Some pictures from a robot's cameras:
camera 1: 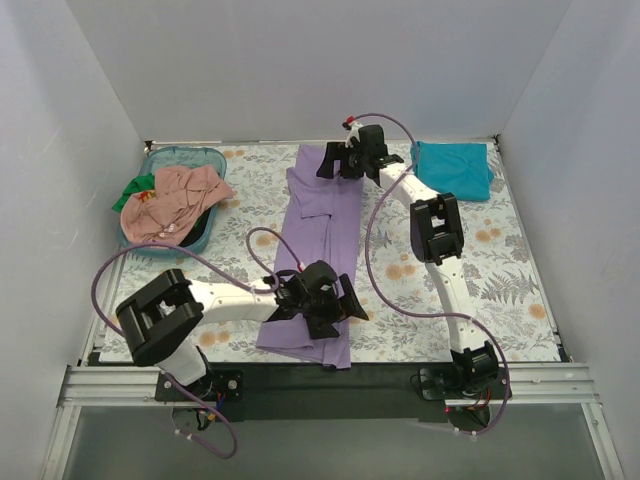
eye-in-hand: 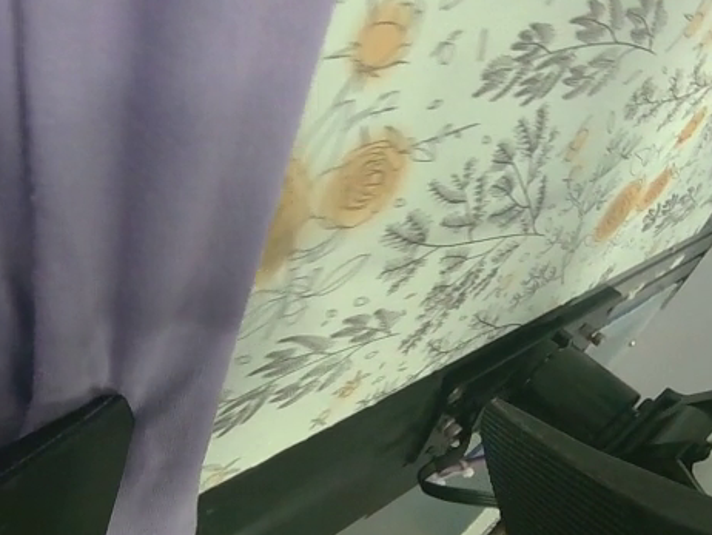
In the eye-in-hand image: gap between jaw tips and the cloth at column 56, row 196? 7.5 cm
